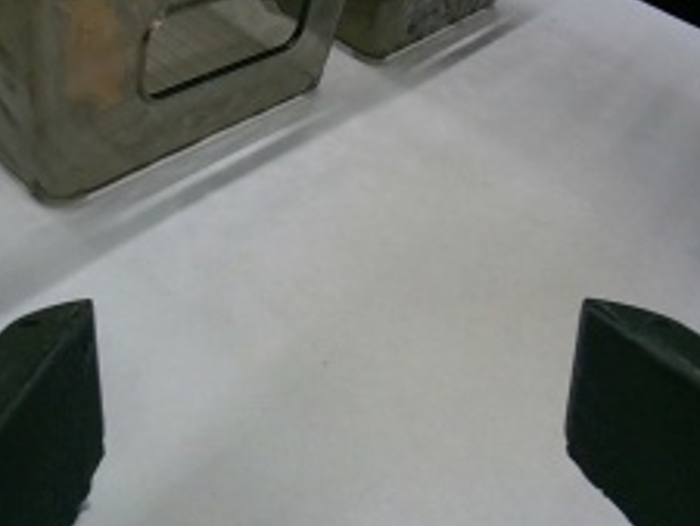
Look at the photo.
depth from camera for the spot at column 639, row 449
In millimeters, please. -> approximately 88 millimeters
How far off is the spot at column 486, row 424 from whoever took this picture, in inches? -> approximately 8.3 inches
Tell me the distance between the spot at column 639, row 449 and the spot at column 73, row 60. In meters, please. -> approximately 0.171 meters
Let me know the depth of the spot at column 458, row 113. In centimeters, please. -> approximately 34.1 centimeters
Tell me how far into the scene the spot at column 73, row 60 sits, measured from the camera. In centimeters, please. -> approximately 18.6 centimeters
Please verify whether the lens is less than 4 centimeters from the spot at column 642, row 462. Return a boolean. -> false
